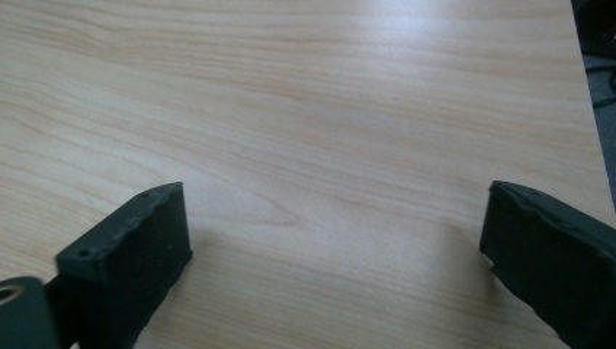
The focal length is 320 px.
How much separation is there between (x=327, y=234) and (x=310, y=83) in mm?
65

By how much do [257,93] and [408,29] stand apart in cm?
7.9

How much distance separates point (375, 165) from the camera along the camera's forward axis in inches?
4.55

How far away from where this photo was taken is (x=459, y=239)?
4.06 inches

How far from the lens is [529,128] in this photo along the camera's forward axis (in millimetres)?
123

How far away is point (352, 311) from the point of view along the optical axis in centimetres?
9.3

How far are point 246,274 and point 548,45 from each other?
0.541 ft

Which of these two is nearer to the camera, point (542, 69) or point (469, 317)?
point (469, 317)

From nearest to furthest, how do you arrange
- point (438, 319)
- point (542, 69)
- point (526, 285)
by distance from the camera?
point (526, 285) < point (438, 319) < point (542, 69)

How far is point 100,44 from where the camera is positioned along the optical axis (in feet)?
0.468

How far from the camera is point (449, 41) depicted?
5.71 inches

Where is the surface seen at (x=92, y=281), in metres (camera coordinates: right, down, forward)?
(-0.038, 0.019, 0.056)

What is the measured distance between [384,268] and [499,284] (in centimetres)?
3.5

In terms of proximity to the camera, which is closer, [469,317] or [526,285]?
[526,285]

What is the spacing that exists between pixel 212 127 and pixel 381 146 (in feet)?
0.214

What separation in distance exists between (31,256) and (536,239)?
142 mm

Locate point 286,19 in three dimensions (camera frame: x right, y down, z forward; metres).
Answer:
(-0.010, -0.074, 0.151)

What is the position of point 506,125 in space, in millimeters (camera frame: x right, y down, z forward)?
(78, -19, 124)

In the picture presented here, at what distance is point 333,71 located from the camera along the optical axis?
0.136 m

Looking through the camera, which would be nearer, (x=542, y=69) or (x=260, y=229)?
(x=260, y=229)

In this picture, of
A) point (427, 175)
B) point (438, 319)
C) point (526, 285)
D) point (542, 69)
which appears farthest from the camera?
point (542, 69)

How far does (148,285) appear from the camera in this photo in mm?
69

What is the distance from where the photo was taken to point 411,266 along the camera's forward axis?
0.099 m
